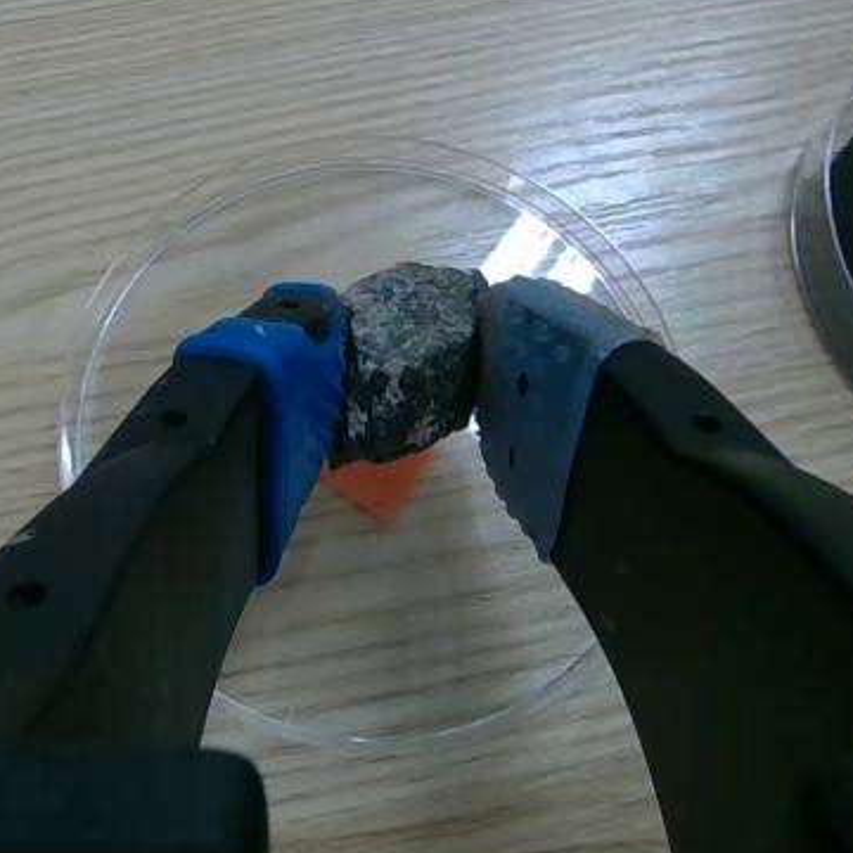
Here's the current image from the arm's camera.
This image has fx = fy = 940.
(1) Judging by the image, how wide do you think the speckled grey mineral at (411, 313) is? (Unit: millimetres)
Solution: 19 millimetres
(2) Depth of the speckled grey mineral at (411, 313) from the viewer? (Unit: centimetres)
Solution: 13.3 centimetres
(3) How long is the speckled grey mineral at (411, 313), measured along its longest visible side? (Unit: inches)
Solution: 1.1 inches
